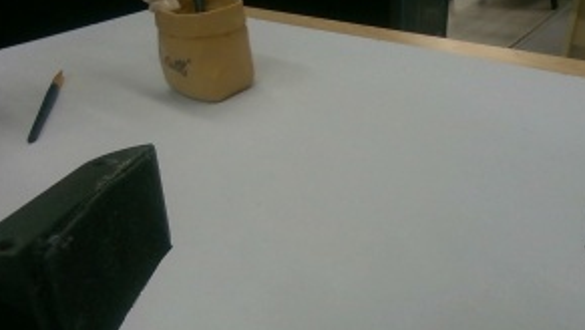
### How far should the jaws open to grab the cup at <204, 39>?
7.8 cm

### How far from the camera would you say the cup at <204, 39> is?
35.2 cm

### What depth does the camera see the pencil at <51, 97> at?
40.0 cm

